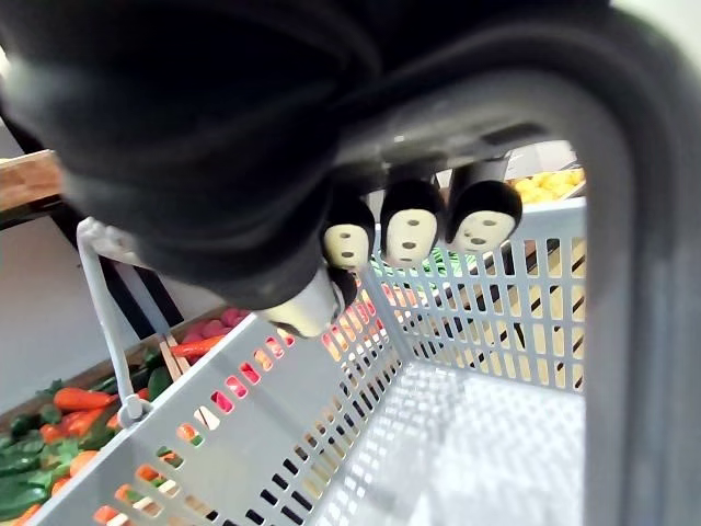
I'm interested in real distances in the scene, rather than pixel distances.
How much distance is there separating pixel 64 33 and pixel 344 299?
0.295 feet

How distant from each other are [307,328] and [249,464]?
19.6cm

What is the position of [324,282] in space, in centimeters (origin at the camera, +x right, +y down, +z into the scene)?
(-0.5, 0.2, 9.5)

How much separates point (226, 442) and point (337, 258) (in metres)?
0.197

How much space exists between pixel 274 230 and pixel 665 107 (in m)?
0.060

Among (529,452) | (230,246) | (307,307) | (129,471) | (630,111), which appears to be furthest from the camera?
(529,452)

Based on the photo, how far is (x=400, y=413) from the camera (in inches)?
13.13

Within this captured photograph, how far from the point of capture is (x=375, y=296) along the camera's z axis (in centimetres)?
35.0

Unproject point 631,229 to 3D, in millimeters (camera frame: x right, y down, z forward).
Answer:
(40, -6, 45)

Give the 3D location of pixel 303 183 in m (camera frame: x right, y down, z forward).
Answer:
(-0.007, -0.017, 0.061)

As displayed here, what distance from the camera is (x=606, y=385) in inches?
2.03

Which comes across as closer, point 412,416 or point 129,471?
point 129,471

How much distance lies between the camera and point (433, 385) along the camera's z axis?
13.58 inches

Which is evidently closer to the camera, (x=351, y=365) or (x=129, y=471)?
(x=129, y=471)

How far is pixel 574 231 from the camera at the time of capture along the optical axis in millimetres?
216

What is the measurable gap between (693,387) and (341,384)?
30.1cm

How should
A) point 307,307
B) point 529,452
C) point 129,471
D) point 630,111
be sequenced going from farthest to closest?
point 529,452, point 129,471, point 307,307, point 630,111

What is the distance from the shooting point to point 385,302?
0.351 metres

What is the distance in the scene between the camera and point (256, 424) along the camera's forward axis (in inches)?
9.94

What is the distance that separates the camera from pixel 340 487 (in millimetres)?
296

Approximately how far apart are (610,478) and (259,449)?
246 mm

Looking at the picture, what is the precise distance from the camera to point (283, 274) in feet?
0.242

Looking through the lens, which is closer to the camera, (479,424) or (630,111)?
(630,111)
